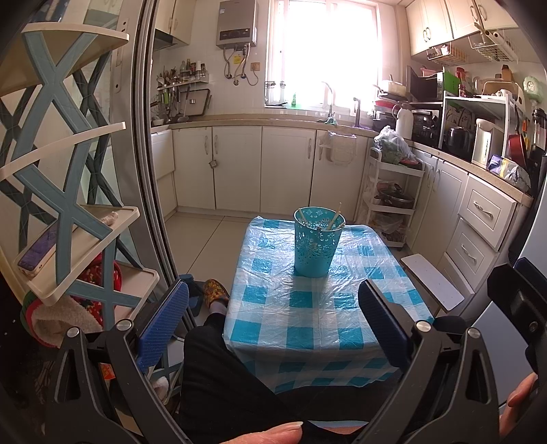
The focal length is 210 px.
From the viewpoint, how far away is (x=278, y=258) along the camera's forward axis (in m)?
0.627

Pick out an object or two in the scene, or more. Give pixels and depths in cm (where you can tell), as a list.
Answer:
- teal perforated holder (319, 241): 49.0 cm
- white stool (432, 282): 72.6 cm
- small table (274, 324): 41.7 cm
- blue-and-cream shelf rack (65, 219)
- wheeled cart (392, 209): 123.9 cm

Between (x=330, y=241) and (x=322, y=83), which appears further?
(x=322, y=83)

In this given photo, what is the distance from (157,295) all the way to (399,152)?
55.43 inches

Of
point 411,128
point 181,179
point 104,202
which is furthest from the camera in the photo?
point 181,179

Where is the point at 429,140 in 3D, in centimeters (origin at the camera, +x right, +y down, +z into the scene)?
(120.5, -62.3, 118.0)

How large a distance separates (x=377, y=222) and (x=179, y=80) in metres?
2.160

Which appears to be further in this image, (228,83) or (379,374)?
(228,83)

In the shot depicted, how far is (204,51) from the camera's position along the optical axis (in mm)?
1477

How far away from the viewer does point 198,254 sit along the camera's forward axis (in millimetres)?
1305

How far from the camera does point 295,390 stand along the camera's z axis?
443 mm

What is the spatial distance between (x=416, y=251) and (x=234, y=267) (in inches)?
47.71

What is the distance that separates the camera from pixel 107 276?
10.20 inches

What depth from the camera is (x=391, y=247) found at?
1.386 meters

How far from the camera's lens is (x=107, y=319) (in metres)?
0.247

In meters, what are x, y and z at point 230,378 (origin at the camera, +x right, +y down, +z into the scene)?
(-0.076, 0.291, 0.304)

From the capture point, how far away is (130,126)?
1.107ft

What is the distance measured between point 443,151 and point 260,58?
175.0cm
